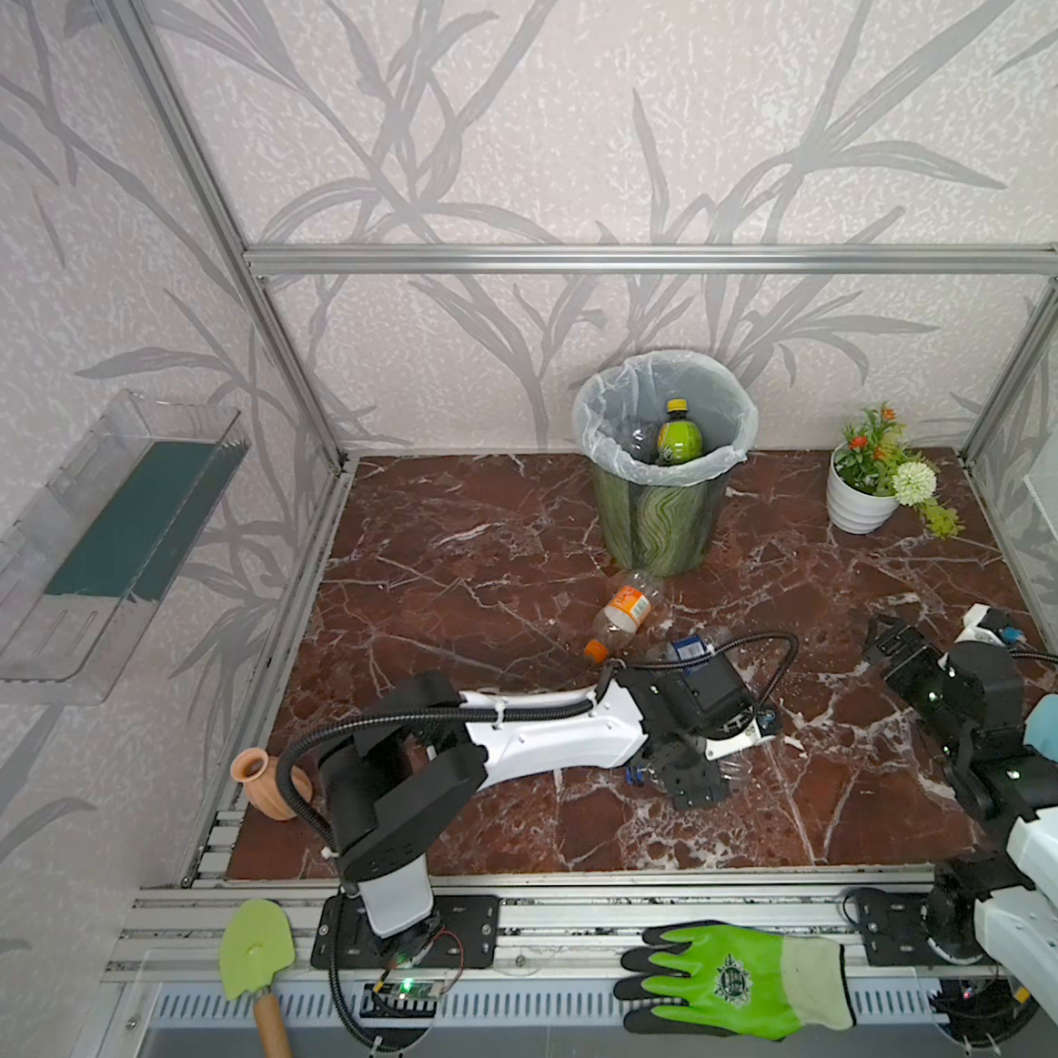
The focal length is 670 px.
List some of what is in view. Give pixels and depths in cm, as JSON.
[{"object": "green and black work glove", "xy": [715, 978], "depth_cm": 70.9}, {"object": "green wood-pattern trash bin", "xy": [657, 532], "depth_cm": 96.2}, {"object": "white pot with flowers", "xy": [874, 470], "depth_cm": 102.9}]
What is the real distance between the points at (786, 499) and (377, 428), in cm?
75.1
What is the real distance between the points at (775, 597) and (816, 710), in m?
0.186
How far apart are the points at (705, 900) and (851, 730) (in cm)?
29.2
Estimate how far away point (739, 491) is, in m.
1.175
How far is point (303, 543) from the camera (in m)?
1.167
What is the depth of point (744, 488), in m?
1.183
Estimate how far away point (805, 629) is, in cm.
100.5
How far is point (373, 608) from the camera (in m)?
1.031
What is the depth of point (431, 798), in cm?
43.7
